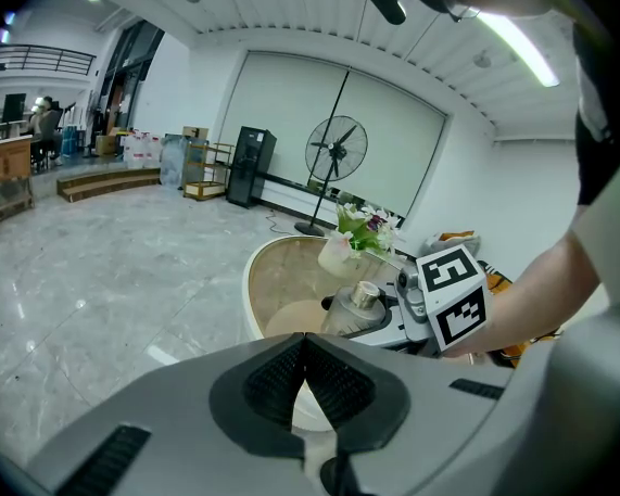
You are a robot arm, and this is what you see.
The actual distance between the point at [303, 100] and the floor @ [180, 287] is close to 3.0 metres.
Along the optical axis, the point at [364, 185] is offset behind the container @ [356, 308] by 2.4 metres.
The camera sees the floor @ [180, 287] at a depth of 0.7 metres.
The depth of the point at [303, 100] is 2.1 metres.
Seen from the camera, the point at [206, 216] lies at a depth of 1.5 metres.
The direct distance between the point at [206, 216] and the container @ [356, 308] works out to 1.8 metres.
distance from the point at [364, 185] to the point at [407, 269] is roughly 2.7 metres
